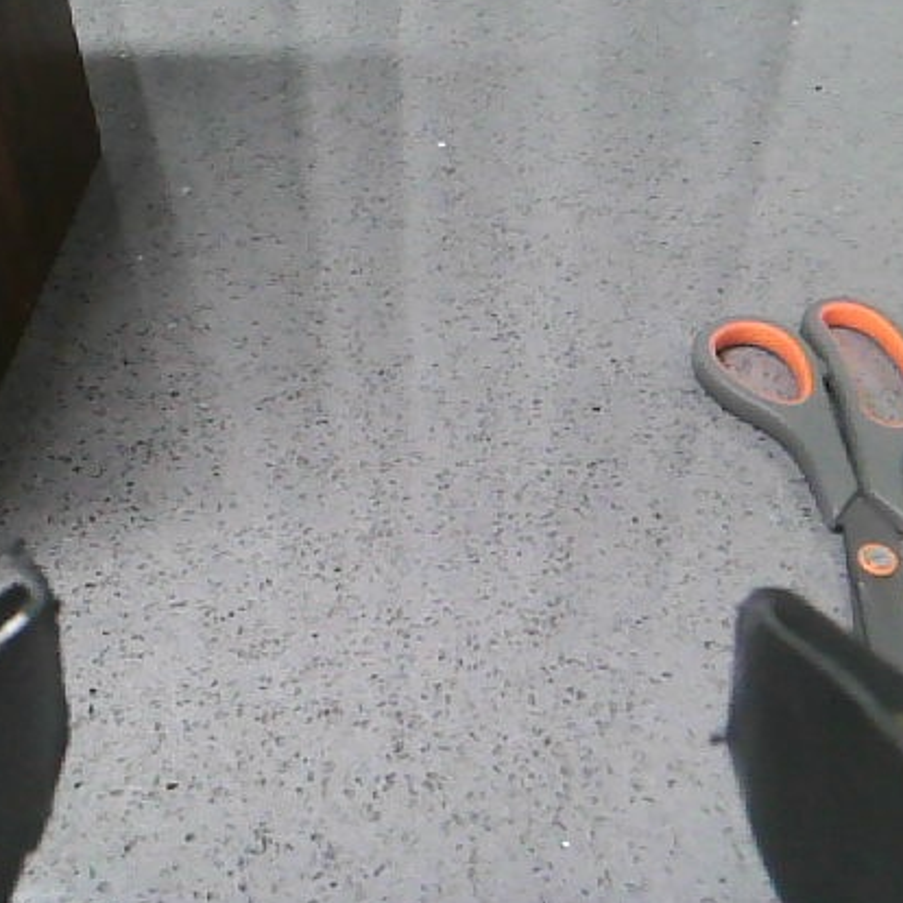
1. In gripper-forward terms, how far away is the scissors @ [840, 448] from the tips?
Around 20.7 cm
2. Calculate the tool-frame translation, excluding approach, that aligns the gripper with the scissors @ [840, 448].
13.8 cm to the right and 7.2 cm down
